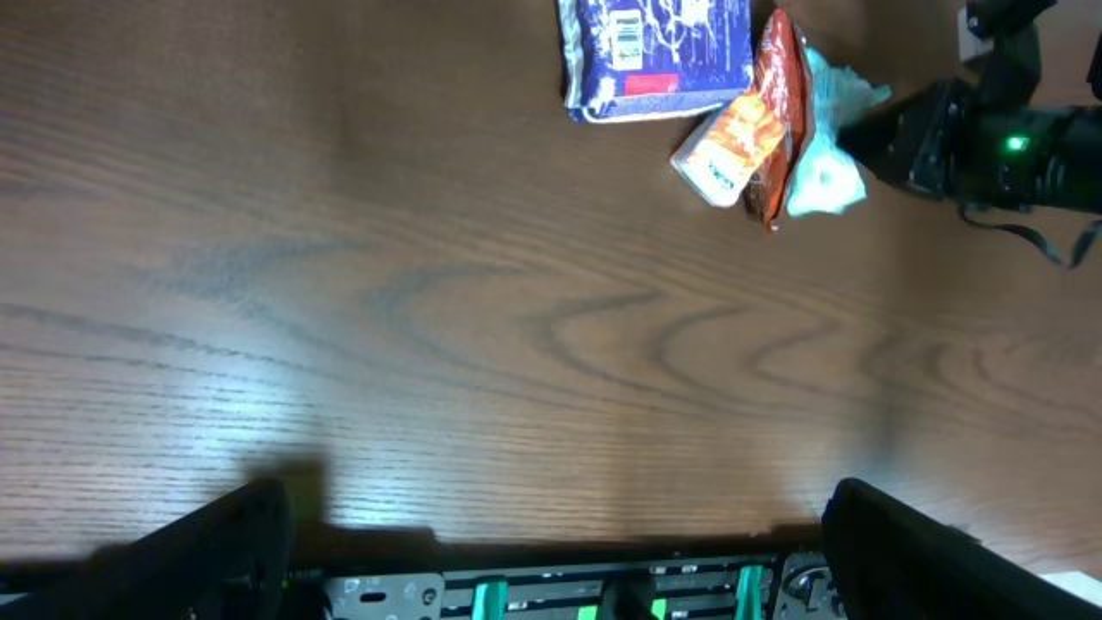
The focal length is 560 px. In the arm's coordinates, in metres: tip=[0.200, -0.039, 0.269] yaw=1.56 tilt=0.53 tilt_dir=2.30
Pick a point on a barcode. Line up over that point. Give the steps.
Barcode: at (622, 28)
Spot straight below the gripper: (373, 317)
Gap right in the picture ~ 0.141 m
Gap up in the picture ~ 0.179 m
Picture right, in the arm's axes = (cos(yaw), sin(yaw)) = (cos(1.56), sin(1.56)) = (0.011, 1.000)
Picture up, in the arm's axes = (-sin(yaw), cos(yaw)) = (-1.000, 0.011)
Move = gap right * picture right + gap up * picture up = 0.141 * (0.011, 1.000) + 0.179 * (-1.000, 0.011) = (-0.177, 0.143) m
New position = tip + move = (0.200, -0.039) + (-0.177, 0.143) = (0.023, 0.104) m
Distance to move = sqrt((-0.177)**2 + 0.143**2) = 0.228 m
Lined up before moving (within 0.02 m)? 0.228 >= 0.02, so no
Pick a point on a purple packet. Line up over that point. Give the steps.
Purple packet: at (660, 57)
Spot straight below the gripper: (373, 317)
Gap right in the picture ~ 0.168 m
Gap up in the picture ~ 0.165 m
Picture right, in the arm's axes = (cos(yaw), sin(yaw)) = (cos(1.56), sin(1.56)) = (0.011, 1.000)
Picture up, in the arm's axes = (-sin(yaw), cos(yaw)) = (-1.000, 0.011)
Move = gap right * picture right + gap up * picture up = 0.168 * (0.011, 1.000) + 0.165 * (-1.000, 0.011) = (-0.163, 0.170) m
New position = tip + move = (0.200, -0.039) + (-0.163, 0.170) = (0.037, 0.131) m
Distance to move = sqrt((-0.163)**2 + 0.170**2) = 0.236 m
Lined up before moving (within 0.02 m)? 0.236 >= 0.02, so no
